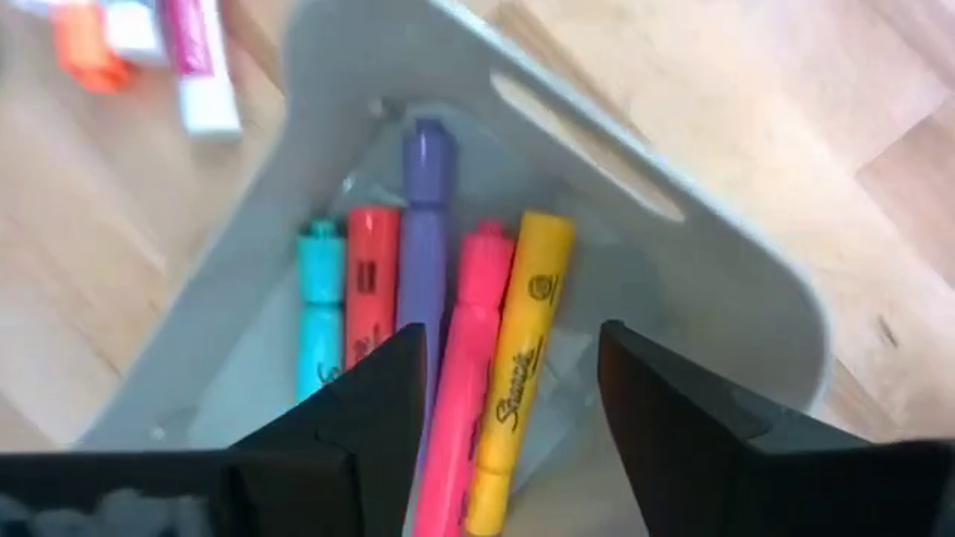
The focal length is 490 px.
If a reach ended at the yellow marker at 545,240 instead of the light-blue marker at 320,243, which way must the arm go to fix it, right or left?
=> left
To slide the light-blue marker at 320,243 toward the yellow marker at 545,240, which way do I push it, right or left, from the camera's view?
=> right
